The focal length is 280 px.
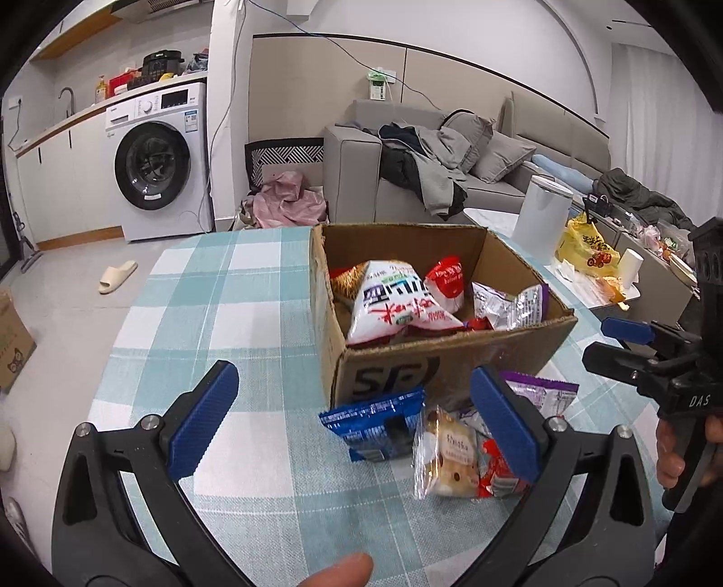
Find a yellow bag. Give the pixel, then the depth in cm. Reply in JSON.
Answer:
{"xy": [583, 249], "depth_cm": 72.4}

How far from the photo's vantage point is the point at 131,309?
0.316m

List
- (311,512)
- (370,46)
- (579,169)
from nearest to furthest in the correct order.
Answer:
(311,512)
(370,46)
(579,169)

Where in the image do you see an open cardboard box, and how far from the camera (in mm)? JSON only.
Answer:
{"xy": [452, 361], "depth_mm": 182}

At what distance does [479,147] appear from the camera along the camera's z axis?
5.297 feet

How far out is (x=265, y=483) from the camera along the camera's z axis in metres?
0.179

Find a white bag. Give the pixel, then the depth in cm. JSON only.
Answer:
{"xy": [393, 303], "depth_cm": 20.4}

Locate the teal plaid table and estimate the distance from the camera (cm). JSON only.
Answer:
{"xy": [226, 316], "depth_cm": 33.8}

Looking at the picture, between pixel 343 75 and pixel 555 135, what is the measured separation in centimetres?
231.0

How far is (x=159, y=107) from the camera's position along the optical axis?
3.182ft

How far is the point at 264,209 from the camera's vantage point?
1.571 metres

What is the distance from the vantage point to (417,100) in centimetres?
186.2

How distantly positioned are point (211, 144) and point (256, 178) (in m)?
0.731

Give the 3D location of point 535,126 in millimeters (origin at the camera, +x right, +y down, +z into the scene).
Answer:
(1849, -1591, 2049)

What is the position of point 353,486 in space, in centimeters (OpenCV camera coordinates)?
(0.0, 16.9, 18.6)

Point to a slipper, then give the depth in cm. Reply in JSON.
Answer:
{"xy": [118, 277], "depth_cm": 109.3}

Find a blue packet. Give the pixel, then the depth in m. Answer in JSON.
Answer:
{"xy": [375, 420], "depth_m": 0.180}

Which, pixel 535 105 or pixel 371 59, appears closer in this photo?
pixel 371 59

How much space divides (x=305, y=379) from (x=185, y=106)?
149.3cm

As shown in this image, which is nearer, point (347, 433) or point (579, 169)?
point (347, 433)

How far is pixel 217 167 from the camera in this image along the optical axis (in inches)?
51.58

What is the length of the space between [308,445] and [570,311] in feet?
0.894

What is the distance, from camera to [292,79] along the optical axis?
1.587m
